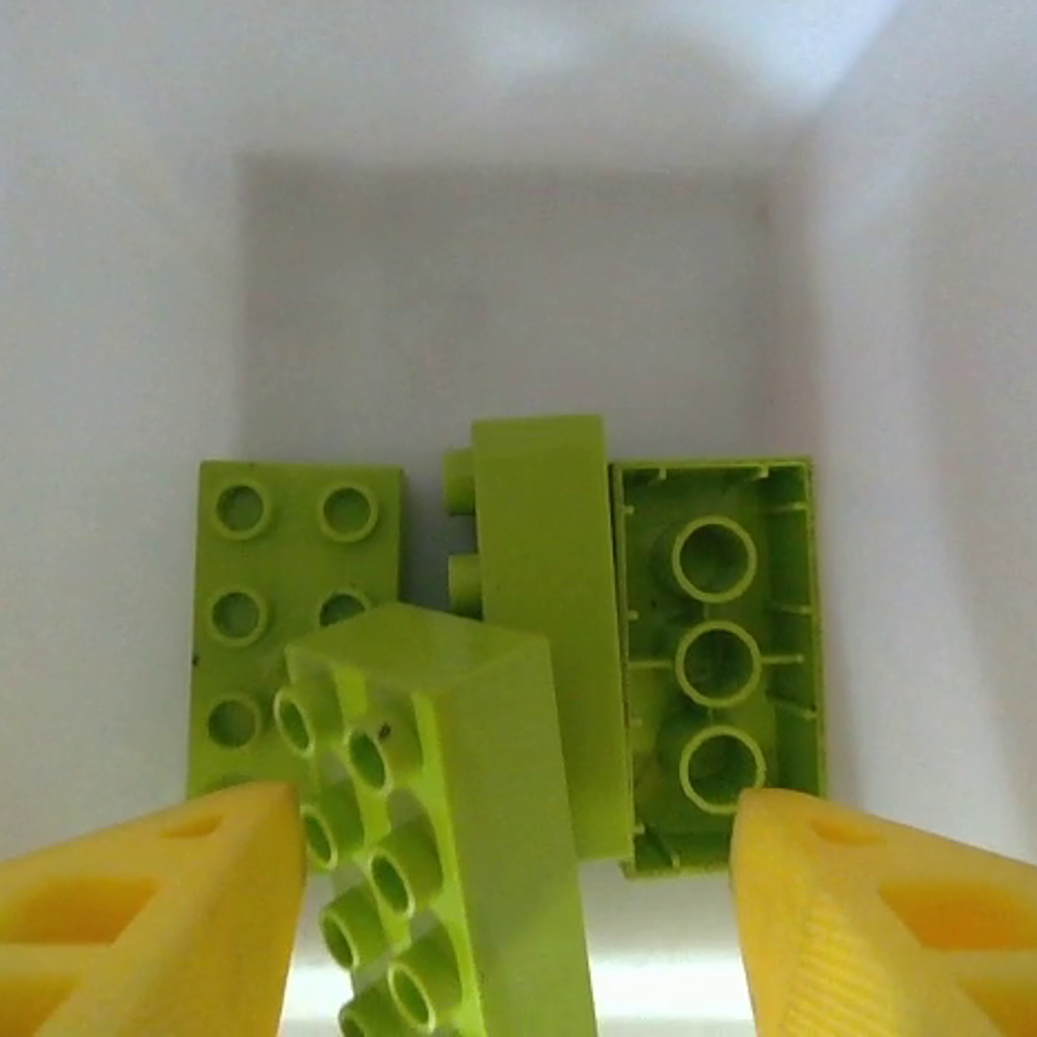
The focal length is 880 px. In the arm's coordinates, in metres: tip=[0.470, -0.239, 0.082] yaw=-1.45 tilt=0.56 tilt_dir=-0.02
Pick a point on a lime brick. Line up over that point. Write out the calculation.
Lime brick: pixel (447, 827)
Where the gripper would land: (511, 816)
Gap right in the image ≈ -0.007 m
Gap up in the image ≈ 0.000 m
Image right, in the arm's axes = (cos(yaw), sin(yaw)) = (cos(-1.45), sin(-1.45)) = (0.121, -0.993)
Image up, in the arm's axes = (-sin(yaw), cos(yaw)) = (0.993, 0.121)
Move = gap right · image right + gap up · image up = -0.007 · (0.121, -0.993) + 0.000 · (0.993, 0.121) = (-0.001, 0.007) m
Target = tip + move = (0.470, -0.239) + (-0.001, 0.007) = (0.469, -0.232) m
Length of the move = √((-0.001)² + 0.007²) = 0.007 m
Lined up already (within 0.02 m)? 0.007 < 0.02, so yes
